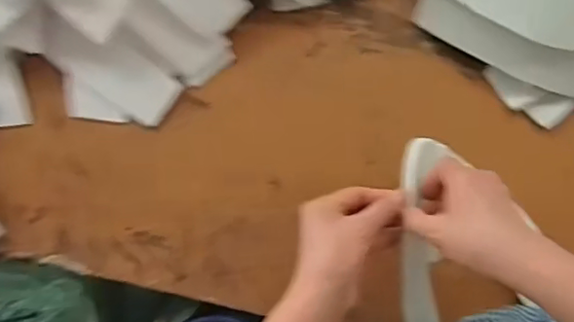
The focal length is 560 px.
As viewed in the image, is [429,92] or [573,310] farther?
[429,92]

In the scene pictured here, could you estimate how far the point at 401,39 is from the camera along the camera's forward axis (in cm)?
60.6

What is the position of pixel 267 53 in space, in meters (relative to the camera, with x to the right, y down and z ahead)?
(-0.014, -0.112, 0.641)

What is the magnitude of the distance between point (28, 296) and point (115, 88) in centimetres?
25.2

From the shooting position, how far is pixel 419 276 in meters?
0.509

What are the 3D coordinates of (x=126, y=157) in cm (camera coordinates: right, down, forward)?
(-16.4, 0.1, 66.6)

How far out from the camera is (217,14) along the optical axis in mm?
606

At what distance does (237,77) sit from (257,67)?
24 mm

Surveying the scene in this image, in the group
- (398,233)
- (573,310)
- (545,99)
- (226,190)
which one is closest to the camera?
(573,310)

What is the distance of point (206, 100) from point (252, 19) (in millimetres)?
98

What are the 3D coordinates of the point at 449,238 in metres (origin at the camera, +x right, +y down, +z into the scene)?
(0.126, 0.059, 0.414)

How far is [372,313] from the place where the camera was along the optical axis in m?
0.606

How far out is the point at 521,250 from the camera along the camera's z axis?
377 millimetres

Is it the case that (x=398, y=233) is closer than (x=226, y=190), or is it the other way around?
(x=398, y=233)

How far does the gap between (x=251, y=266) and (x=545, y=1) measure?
414mm

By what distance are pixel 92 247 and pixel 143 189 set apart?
8.5cm

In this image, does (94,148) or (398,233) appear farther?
(94,148)

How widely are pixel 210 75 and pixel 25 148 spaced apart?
0.211 meters

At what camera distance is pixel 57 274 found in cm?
70.3

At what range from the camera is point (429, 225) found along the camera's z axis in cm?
42.9

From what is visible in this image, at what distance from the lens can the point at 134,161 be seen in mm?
663

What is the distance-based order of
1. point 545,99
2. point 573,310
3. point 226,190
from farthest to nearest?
point 226,190 → point 545,99 → point 573,310

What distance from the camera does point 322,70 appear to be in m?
0.634
